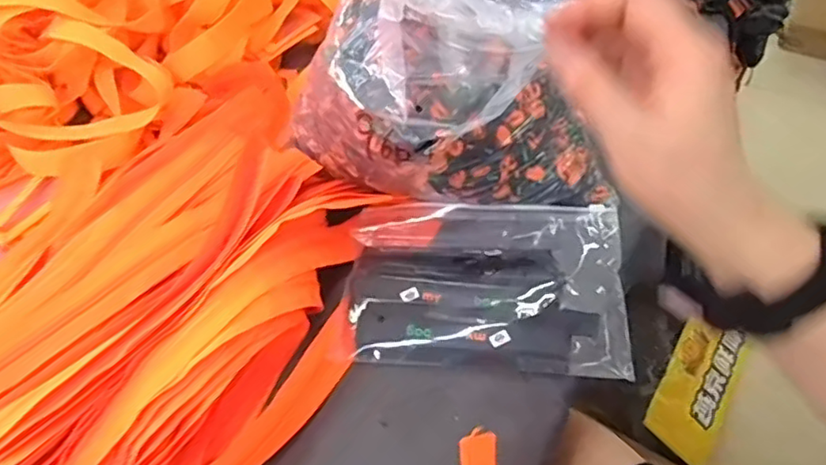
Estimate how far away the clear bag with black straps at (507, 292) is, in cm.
43.5
